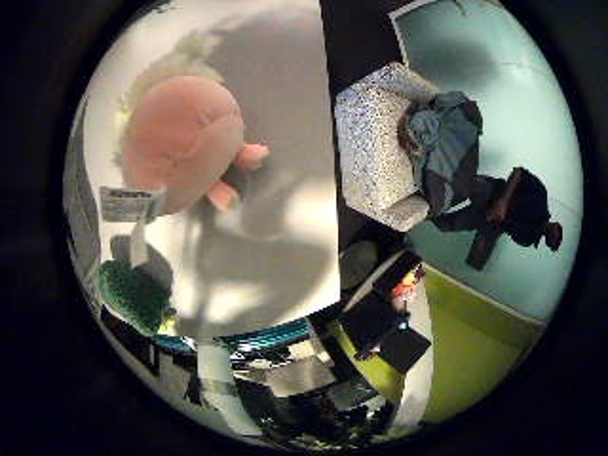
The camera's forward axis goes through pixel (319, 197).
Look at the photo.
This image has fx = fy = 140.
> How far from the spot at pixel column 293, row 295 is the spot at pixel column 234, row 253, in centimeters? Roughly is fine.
approx. 13 cm
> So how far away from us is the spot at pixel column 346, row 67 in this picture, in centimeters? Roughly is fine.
approx. 92 cm
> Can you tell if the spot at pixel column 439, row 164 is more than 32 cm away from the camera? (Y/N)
Y
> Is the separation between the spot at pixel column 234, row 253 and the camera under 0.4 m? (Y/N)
Y
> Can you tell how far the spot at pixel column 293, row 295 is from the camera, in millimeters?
approx. 210 mm
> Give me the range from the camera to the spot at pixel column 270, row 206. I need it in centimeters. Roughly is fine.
approx. 17 cm
